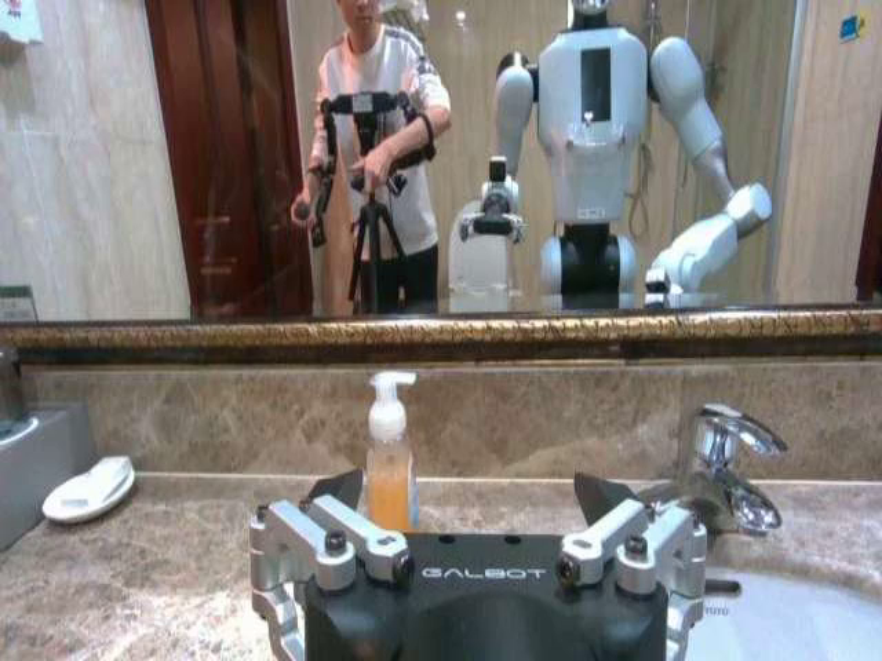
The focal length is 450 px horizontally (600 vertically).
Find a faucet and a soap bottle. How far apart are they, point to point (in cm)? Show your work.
Faucet: at (731, 506), depth ≈ 47.1 cm
Soap bottle: at (393, 508), depth ≈ 49.9 cm
Offset in the image plane ≈ 36.0 cm
Depth offset = 49.9 − 47.1 = 2.8 cm
Distance = √(offset in the image plane² + depth offset²) = √(36.0² + 2.8²) = 36.1 cm
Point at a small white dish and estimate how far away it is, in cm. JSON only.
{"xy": [90, 495], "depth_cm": 58.0}
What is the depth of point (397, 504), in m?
0.500
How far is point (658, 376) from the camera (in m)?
0.569
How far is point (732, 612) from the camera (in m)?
0.451
